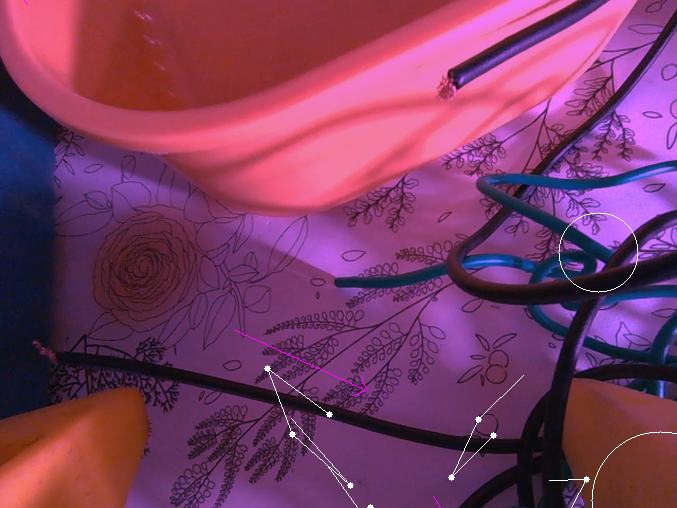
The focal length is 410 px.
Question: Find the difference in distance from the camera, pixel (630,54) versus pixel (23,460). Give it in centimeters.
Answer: 6.5 cm

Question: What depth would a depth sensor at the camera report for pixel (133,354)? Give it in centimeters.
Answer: 12.6 cm

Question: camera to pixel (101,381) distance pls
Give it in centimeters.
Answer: 12.5 cm

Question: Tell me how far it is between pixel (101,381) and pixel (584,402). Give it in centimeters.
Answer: 13.0 cm

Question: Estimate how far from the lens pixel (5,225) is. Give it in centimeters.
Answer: 11.5 cm

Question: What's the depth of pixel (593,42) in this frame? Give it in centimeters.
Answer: 10.3 cm

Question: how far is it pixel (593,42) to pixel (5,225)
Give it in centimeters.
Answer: 16.5 cm

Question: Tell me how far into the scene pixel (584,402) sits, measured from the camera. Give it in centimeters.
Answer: 8.3 cm

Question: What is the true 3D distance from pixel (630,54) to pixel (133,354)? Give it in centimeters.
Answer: 18.1 cm

